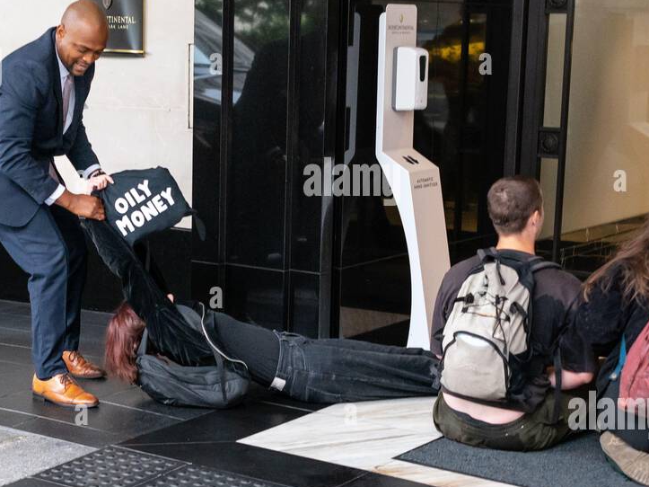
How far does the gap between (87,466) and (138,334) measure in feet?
3.02

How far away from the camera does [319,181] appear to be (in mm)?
5599

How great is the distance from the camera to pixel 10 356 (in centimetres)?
587

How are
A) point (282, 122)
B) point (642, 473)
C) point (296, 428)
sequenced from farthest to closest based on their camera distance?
point (282, 122) → point (296, 428) → point (642, 473)

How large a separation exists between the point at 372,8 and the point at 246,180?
105 centimetres

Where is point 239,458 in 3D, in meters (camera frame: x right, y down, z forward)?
(-0.31, 0.79, 4.28)

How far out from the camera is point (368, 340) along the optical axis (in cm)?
590

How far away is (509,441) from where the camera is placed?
4.28m

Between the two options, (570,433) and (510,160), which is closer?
(570,433)

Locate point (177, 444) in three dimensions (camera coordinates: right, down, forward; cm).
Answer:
(-56, 77, 445)

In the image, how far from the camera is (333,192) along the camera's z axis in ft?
18.4

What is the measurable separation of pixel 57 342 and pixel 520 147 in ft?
9.88

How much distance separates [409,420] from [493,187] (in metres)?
1.15

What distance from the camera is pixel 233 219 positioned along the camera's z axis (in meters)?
5.85

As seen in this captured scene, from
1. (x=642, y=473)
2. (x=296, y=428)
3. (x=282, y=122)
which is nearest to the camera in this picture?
(x=642, y=473)

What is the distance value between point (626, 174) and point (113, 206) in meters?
3.21

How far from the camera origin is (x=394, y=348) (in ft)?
17.2

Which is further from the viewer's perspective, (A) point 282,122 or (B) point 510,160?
(B) point 510,160

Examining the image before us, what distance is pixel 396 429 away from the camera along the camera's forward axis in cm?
463

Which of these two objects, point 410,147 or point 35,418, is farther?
point 410,147

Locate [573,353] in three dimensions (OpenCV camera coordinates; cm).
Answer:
(89, 39, 411)

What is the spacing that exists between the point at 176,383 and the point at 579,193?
2.93 m

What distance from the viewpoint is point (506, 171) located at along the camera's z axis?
6.72 meters
